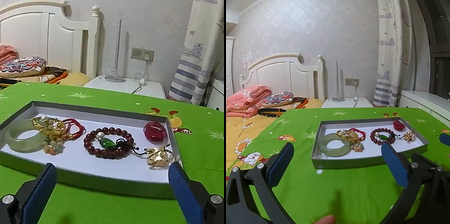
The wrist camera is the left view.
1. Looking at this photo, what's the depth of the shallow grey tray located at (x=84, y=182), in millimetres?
181 millimetres
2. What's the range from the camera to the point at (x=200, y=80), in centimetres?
70.4 centimetres
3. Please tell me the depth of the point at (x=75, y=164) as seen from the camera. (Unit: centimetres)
22.4 centimetres
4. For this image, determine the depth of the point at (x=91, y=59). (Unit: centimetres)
126.4 centimetres
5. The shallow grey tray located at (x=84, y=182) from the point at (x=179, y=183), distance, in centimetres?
12.2 centimetres
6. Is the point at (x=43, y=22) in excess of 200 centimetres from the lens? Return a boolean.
false
